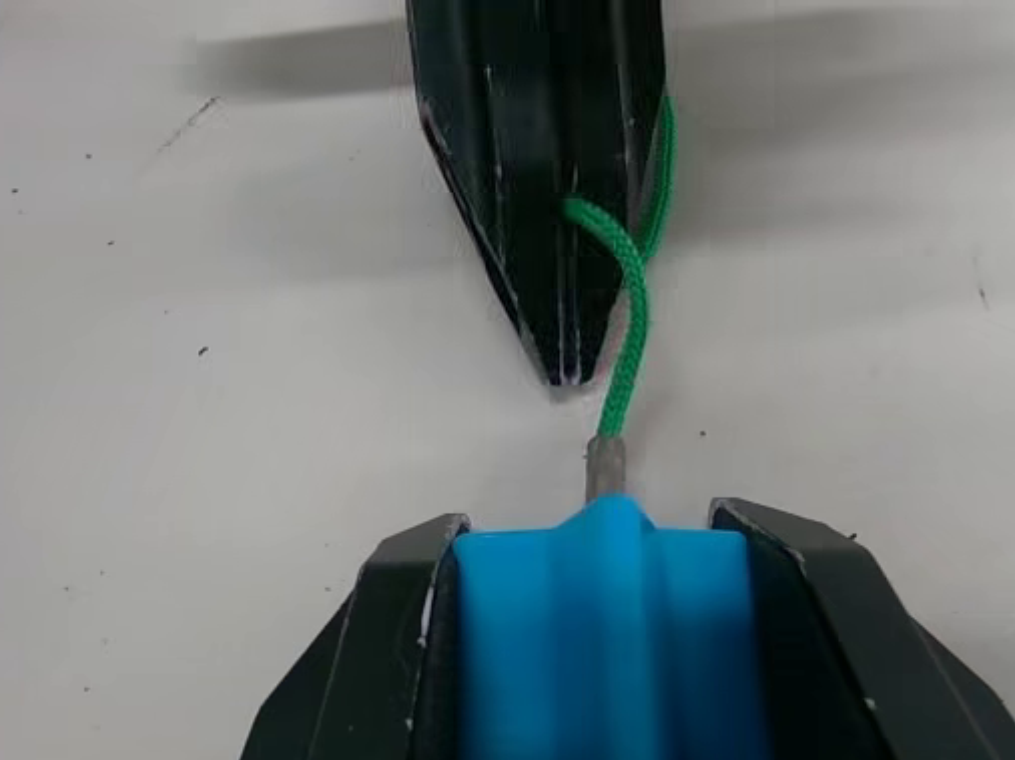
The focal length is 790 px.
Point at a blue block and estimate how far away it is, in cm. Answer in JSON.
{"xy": [608, 650], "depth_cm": 7.4}
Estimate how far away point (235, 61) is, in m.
0.140
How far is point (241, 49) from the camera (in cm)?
14.1
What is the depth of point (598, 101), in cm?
9.7
